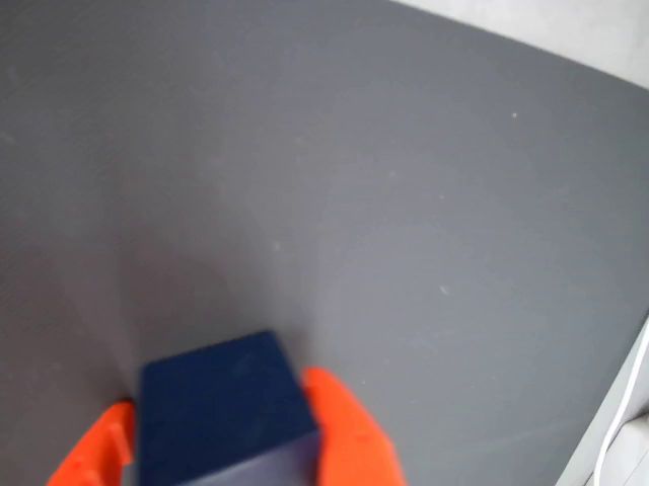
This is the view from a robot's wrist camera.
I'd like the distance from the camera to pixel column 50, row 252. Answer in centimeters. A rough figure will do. approx. 12 centimeters
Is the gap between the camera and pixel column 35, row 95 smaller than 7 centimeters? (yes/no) no
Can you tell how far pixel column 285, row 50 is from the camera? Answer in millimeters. approx. 114 millimeters
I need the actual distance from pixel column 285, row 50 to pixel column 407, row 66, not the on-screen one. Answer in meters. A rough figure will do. approx. 0.04 meters
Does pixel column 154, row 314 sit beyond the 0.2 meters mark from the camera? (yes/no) no
